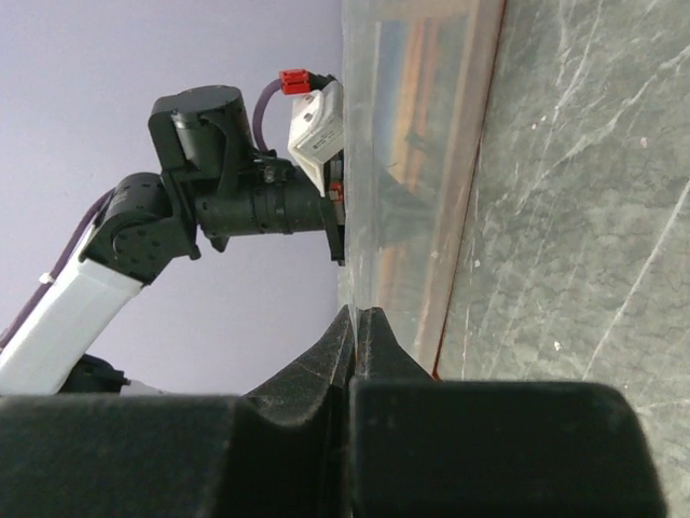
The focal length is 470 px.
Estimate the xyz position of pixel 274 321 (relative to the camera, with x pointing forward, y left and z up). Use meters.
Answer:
(0.909, 0.134, -0.118)

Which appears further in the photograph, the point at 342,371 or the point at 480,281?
the point at 480,281

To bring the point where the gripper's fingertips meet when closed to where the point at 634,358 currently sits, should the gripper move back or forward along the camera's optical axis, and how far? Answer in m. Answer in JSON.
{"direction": "forward", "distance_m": 0.078}

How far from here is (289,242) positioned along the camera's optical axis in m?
0.883

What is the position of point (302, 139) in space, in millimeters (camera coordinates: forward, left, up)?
(321, 29, 81)

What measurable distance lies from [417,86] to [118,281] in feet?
0.978

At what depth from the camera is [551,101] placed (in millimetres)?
287

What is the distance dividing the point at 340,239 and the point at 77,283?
0.220 m

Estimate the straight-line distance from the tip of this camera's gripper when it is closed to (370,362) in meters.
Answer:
0.055

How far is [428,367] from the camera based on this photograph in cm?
47.2

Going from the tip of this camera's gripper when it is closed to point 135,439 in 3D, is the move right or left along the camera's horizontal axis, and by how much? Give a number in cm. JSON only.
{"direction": "left", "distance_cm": 2.0}

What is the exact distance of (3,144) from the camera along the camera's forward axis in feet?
2.473

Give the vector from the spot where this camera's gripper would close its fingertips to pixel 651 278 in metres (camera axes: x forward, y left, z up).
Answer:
(0.068, -0.144, 0.008)

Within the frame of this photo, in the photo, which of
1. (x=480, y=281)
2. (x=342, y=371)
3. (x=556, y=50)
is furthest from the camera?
(x=480, y=281)

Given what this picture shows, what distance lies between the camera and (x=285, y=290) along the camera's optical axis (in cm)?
90.2

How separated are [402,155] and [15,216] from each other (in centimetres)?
67.9

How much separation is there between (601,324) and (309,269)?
2.250 feet

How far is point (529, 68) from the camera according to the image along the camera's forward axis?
12.15 inches

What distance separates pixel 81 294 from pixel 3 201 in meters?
0.491

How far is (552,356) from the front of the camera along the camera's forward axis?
29.1cm

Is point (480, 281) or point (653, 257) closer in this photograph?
point (653, 257)

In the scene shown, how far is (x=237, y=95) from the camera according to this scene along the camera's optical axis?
358 millimetres

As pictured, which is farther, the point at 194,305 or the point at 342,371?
the point at 194,305

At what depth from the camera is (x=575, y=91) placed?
26.7 cm

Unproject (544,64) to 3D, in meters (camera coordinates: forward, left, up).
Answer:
(0.293, -0.130, 0.127)

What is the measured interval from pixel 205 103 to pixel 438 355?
30.8 cm

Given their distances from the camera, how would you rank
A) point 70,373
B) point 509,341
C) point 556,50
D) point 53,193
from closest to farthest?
point 556,50
point 509,341
point 70,373
point 53,193
